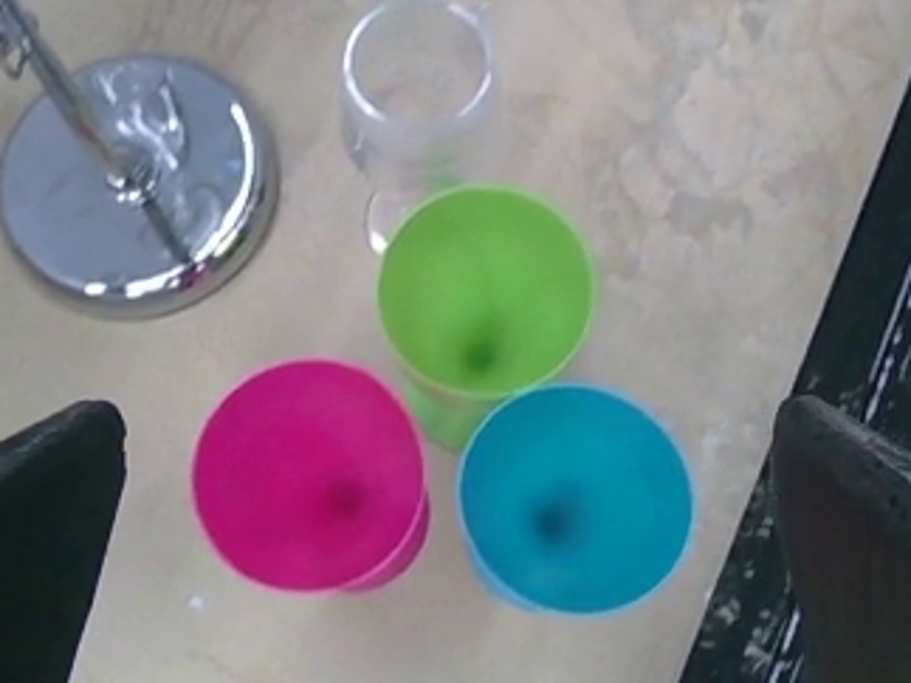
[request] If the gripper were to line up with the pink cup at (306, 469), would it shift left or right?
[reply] left
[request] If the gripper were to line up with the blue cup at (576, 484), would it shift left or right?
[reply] right
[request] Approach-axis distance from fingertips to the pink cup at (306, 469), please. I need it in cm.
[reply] 16.5 centimeters
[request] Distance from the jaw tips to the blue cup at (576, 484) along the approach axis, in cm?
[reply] 16.3 centimeters
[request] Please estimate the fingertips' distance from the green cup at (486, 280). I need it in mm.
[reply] 344 millimeters
